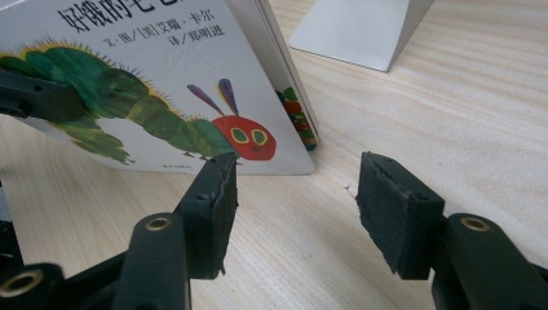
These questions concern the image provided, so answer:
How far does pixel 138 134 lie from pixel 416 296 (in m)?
0.171

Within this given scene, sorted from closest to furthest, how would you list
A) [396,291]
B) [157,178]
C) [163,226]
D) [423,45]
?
[163,226] < [396,291] < [423,45] < [157,178]

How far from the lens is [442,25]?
176 millimetres

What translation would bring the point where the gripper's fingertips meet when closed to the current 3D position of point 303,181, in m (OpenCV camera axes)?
(0.009, 0.009, 0.056)

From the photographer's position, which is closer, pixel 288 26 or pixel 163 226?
pixel 163 226

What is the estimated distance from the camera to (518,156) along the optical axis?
132 millimetres

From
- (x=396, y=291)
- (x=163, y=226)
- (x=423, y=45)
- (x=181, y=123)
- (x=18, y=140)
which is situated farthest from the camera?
(x=18, y=140)

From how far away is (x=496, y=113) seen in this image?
0.143 metres

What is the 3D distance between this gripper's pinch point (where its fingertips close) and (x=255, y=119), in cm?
3.7

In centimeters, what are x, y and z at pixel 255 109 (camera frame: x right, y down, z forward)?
(-0.8, -2.1, 12.9)

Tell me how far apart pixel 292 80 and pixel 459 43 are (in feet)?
0.384

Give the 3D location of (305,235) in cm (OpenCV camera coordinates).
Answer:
(1.8, 4.5, 15.5)

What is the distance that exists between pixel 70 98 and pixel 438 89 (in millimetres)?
195

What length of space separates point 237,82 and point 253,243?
0.095 meters

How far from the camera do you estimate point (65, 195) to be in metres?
0.247

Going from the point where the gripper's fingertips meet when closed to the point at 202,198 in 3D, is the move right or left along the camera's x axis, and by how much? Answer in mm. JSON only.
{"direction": "left", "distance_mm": 27}

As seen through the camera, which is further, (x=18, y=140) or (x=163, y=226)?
(x=18, y=140)

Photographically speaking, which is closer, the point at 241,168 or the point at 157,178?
the point at 241,168

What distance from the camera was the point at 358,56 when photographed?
0.622 ft

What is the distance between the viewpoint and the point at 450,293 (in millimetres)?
64

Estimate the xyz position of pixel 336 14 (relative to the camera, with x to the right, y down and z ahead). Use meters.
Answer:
(0.048, -0.107, 0.214)

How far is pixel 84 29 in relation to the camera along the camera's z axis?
0.106m

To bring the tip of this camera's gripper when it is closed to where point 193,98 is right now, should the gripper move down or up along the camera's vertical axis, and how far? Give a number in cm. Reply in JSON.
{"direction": "up", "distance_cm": 3.3}

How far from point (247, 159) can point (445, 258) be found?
0.118m

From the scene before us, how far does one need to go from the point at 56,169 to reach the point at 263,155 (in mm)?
230

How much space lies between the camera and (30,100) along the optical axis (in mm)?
127

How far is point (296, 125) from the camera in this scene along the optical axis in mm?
148
